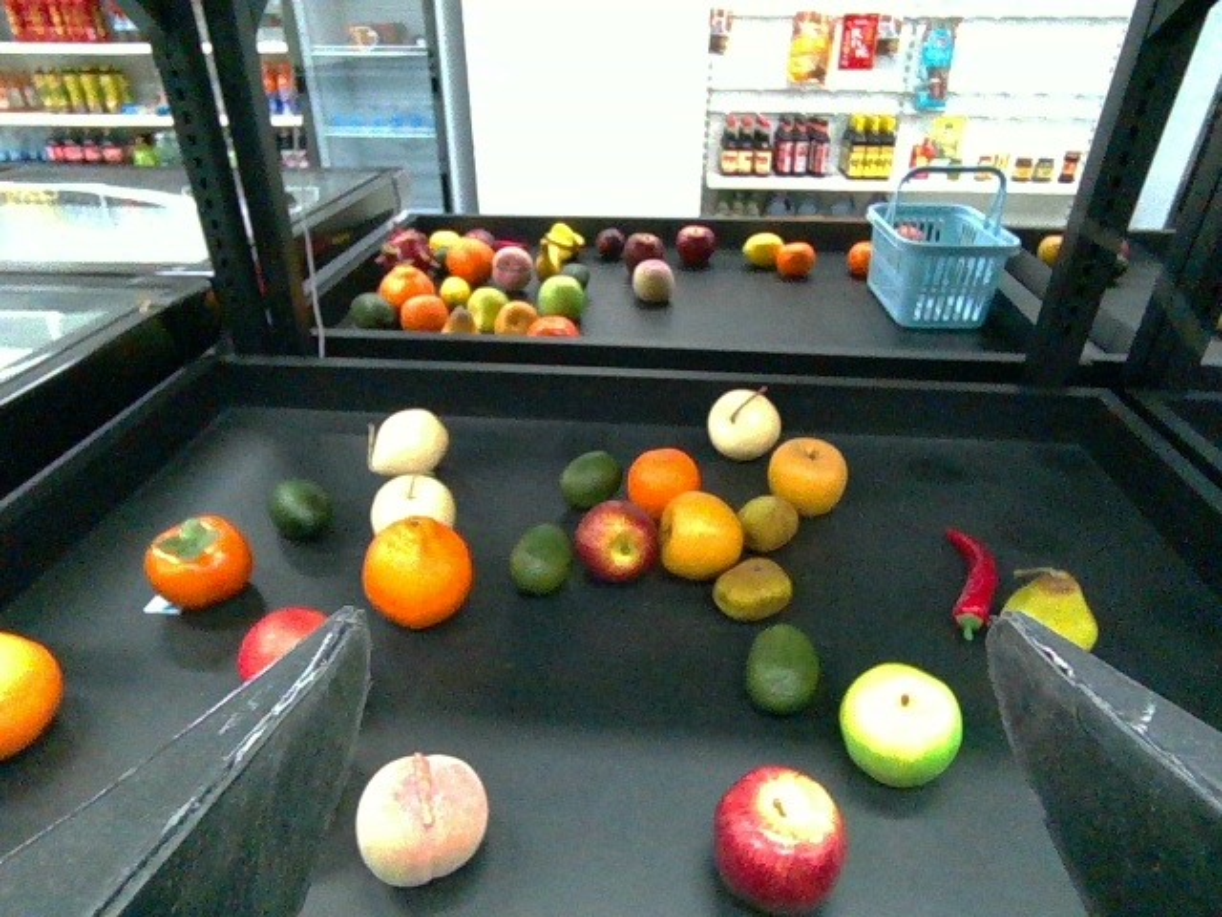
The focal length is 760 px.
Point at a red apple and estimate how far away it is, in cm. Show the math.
Position in the image: (778, 837)
Edges: (715, 840), (846, 840)
Apparent size = 846 − 715 = 131 px
Real size ≈ 8.1 cm
Distance = focal length × real size / apparent size = 760 × 8.1 / 131 = 47.0 cm
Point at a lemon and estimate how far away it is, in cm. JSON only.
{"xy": [764, 251], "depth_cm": 164.8}
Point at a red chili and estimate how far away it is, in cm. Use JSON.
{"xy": [972, 575], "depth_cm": 73.1}
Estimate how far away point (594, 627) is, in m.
0.70
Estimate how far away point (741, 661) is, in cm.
66.1
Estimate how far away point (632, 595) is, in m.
0.74
